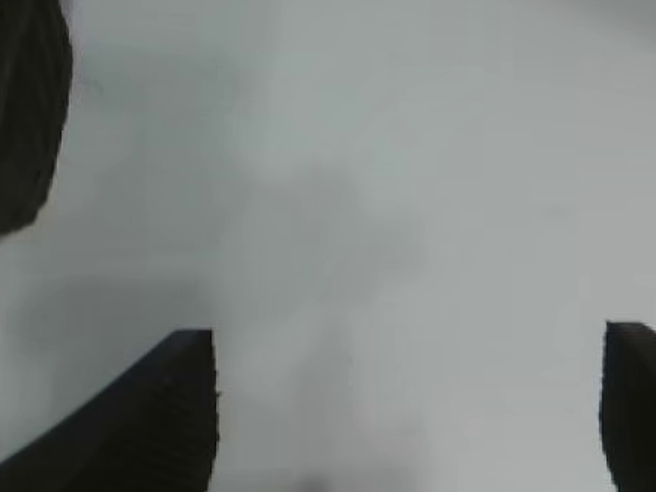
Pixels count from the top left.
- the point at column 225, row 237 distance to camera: 36.6cm
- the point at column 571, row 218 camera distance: 35.2cm
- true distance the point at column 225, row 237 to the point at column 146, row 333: 5.5cm
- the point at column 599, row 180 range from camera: 36.1cm
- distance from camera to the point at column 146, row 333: 34.6cm
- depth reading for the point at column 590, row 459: 29.7cm
